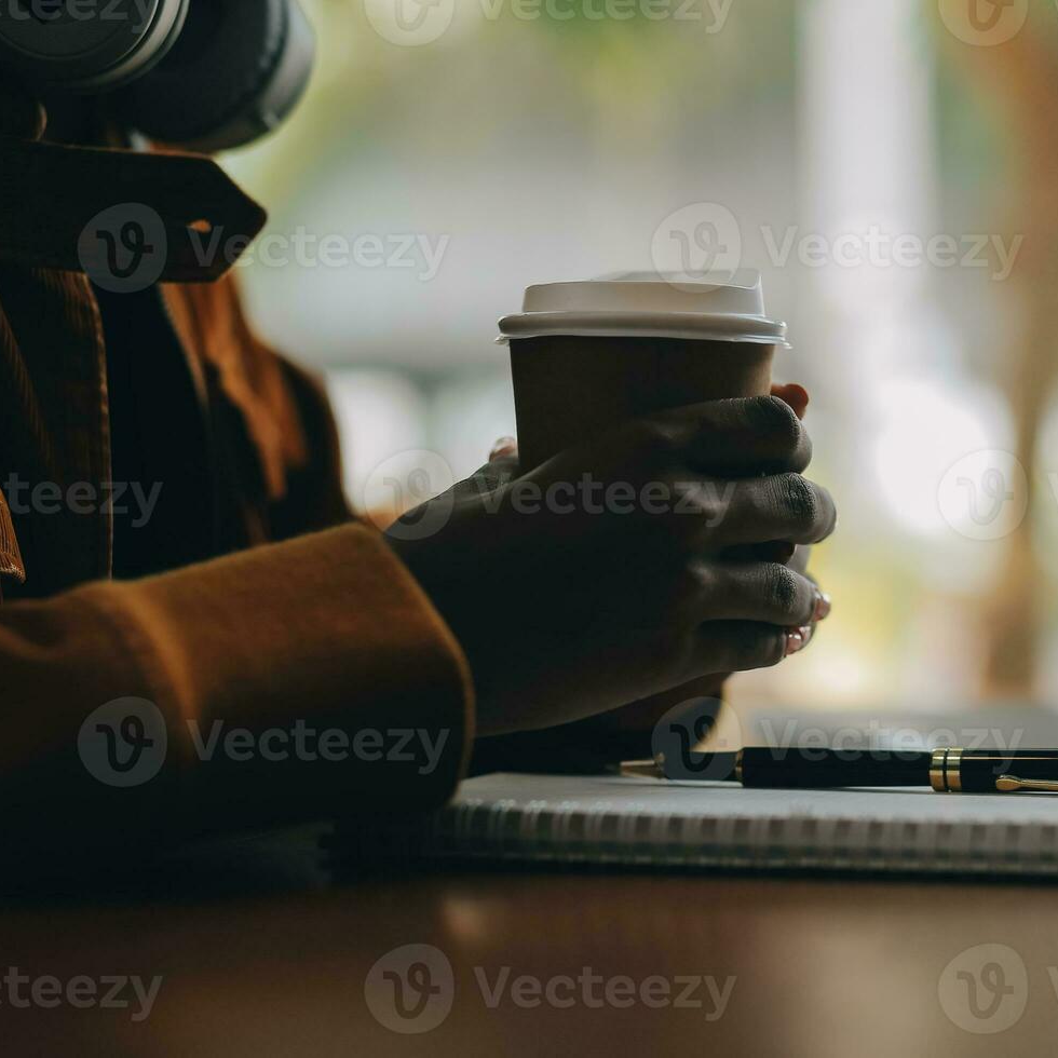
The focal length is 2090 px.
* **width of the disposable coffee cup at pixel <618, 385> in scene:** 7.3 centimetres.
* **physical length of the disposable coffee cup at pixel <618, 385>:** 14.3 centimetres.
* **the spiral notebook at pixel <797, 831> distance from lens:** 52.4 centimetres.
* **Euclidean the disposable coffee cup at pixel <618, 385>–the white plastic lid at pixel <649, 308>:** 2.5 centimetres.
* **longest extent of the white plastic lid at pixel <649, 308>:** 8.1 centimetres.
